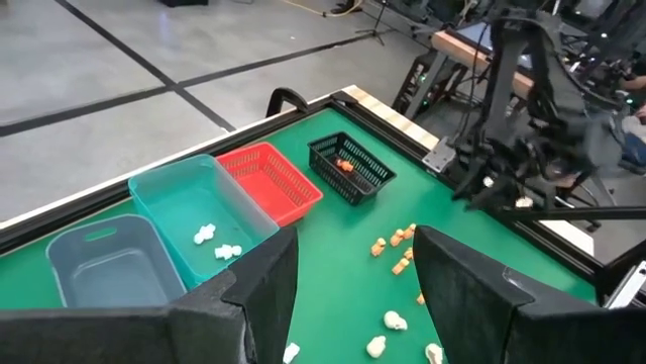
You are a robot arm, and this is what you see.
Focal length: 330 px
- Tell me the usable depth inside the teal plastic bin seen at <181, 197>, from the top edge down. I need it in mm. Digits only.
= 56
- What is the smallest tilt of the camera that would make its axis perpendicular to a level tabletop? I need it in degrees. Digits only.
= 49
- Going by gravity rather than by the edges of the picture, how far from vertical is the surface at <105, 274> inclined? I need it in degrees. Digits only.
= 90
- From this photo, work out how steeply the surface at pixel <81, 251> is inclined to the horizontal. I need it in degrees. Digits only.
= 75
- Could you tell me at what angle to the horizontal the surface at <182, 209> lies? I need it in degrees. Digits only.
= 2
